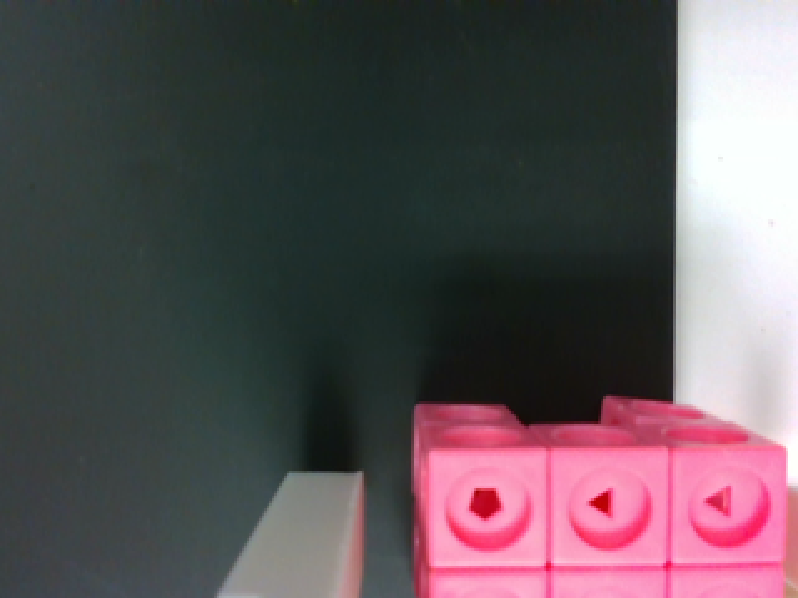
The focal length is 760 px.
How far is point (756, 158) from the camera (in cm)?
16.3
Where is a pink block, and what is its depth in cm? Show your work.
Position in the image: (607, 479)
Endpoints: (599, 424), (599, 564)
Span in pixels = 564 - 424 = 140 px
True span ≈ 2.4 cm
Distance = focal length × true span / span in pixels = 760 × 2.4 / 140 = 13.0 cm
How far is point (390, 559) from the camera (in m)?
0.17
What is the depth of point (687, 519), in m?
0.13
